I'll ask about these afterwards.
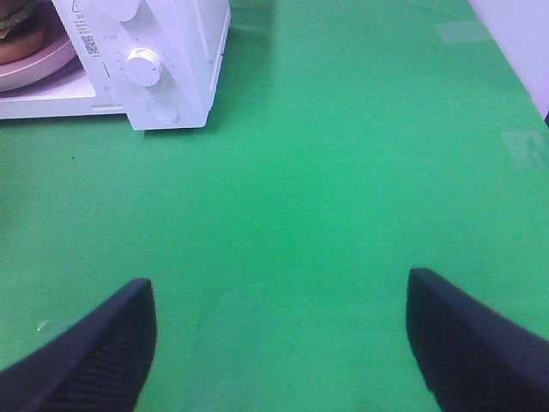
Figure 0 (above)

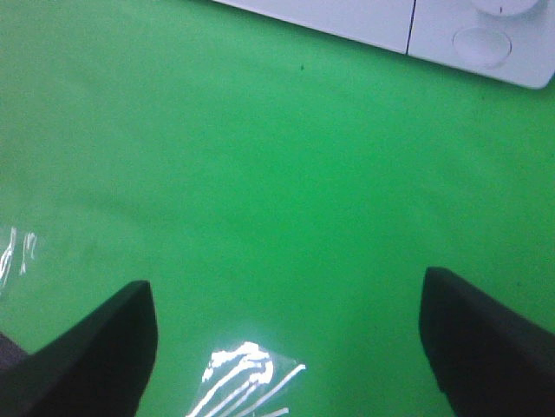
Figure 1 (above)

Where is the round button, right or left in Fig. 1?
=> right
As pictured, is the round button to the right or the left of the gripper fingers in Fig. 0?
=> left
